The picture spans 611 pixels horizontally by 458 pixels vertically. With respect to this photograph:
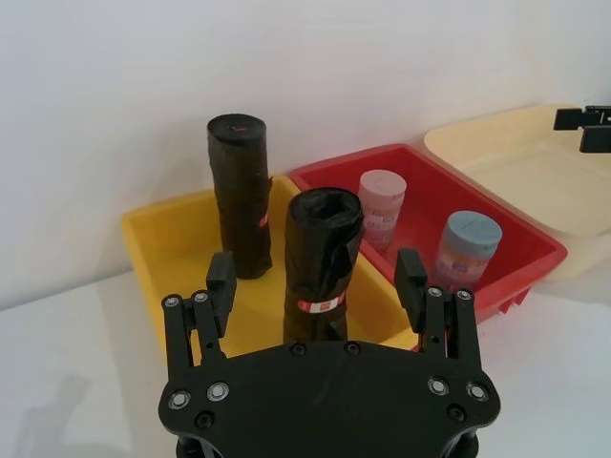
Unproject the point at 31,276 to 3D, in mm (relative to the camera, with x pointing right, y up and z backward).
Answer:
(-256, -43, -349)

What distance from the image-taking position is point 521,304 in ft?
1.326

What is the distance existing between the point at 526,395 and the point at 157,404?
1.029ft

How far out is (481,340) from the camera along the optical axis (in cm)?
36.7

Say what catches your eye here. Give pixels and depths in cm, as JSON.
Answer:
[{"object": "garbage bag", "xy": [322, 262], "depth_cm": 23.1}]

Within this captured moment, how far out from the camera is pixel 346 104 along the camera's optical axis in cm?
43.3

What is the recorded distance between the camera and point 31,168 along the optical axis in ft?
0.964

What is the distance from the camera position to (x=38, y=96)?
0.266m

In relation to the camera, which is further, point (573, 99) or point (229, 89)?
point (573, 99)

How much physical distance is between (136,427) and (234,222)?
180 millimetres

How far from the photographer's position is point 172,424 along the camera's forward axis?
0.357ft

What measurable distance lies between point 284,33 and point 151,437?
0.357m

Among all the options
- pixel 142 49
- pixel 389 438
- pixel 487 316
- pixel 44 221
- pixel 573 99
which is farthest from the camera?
pixel 573 99

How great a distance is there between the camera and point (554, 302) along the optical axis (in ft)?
1.347

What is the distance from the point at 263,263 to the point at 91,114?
0.669ft

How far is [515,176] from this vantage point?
61.4cm

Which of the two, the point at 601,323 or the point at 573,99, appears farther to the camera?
the point at 573,99

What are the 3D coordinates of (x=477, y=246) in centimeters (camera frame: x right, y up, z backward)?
(15.8, -1.5, -34.0)
